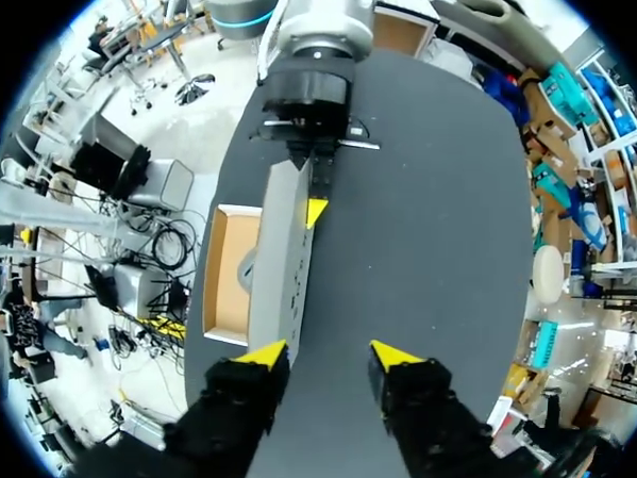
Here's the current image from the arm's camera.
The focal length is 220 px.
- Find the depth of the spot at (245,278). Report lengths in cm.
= 32
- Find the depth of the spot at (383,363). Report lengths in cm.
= 8
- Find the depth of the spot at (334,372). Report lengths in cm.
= 31
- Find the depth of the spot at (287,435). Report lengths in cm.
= 29
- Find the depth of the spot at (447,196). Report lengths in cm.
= 36
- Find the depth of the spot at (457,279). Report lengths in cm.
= 34
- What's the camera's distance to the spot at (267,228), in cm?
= 14
